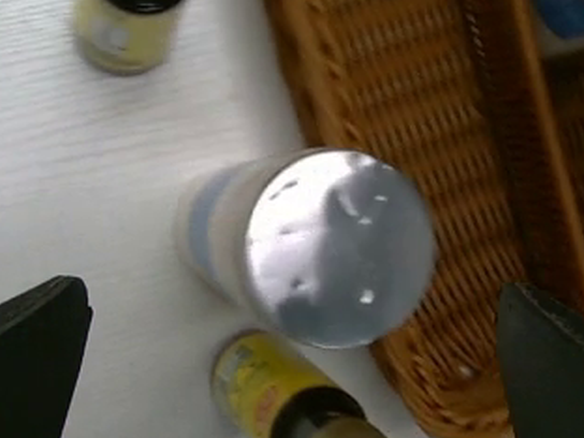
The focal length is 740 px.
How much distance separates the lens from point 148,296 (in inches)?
13.41

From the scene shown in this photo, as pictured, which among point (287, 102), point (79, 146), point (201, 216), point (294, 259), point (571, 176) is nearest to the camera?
point (294, 259)

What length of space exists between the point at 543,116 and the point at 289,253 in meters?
0.177

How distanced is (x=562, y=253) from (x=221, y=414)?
180 mm

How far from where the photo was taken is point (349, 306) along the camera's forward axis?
0.209 m

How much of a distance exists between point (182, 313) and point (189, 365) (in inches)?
0.99

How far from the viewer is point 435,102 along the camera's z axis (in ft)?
1.218

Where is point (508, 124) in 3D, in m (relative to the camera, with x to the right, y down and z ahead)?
(0.107, -0.047, 0.359)

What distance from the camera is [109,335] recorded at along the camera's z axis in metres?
0.336

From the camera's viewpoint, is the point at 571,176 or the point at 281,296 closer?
the point at 281,296

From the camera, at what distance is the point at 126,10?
0.773ft

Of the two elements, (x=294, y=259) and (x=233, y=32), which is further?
(x=233, y=32)

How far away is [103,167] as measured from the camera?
0.334 meters

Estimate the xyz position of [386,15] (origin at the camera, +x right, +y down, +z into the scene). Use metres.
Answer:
(0.047, -0.101, 0.363)

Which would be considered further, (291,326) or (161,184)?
(161,184)

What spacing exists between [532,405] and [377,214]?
9.5 cm

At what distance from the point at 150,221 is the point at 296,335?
15.1 centimetres

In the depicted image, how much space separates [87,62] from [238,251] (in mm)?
164

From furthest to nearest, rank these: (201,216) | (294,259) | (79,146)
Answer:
(79,146) > (201,216) > (294,259)

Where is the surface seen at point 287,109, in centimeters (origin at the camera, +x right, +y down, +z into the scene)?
(-0.2, -5.3, 35.7)

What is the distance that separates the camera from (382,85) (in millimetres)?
363

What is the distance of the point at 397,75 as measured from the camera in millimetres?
366

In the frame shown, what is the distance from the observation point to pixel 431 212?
0.371 m
